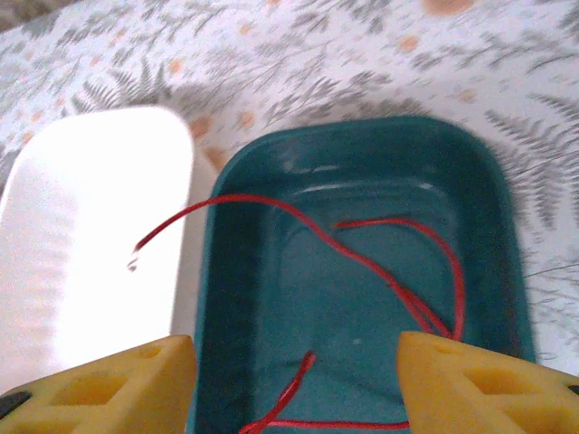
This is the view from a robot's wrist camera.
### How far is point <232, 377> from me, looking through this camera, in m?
0.218 meters

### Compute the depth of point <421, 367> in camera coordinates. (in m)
0.078 meters

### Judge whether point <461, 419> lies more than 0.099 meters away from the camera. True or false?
false

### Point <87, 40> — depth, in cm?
39.5 centimeters

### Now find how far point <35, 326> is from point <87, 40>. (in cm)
31.1 centimeters

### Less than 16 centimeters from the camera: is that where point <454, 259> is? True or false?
false

